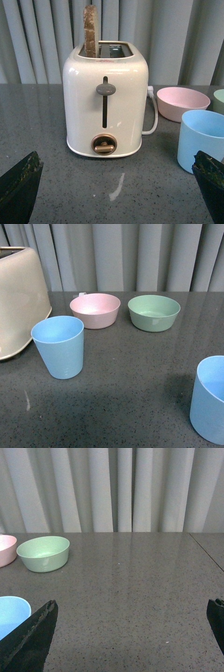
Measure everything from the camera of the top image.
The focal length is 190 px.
Q: Need the left-right offset of the blue cup at (206, 138) wrt the fingertips. Use m.
A: Right 0.13 metres
Q: Camera-to-blue cup at (206, 138) range? Use m.
A: 0.24 metres
